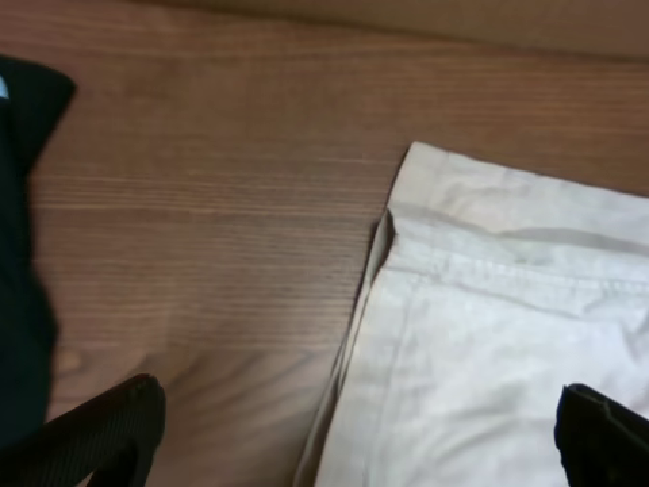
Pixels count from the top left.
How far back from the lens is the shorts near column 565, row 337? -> Roughly 29.0 cm
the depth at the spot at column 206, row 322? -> Roughly 27.6 cm
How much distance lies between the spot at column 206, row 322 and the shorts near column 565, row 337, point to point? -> Roughly 24.1 cm
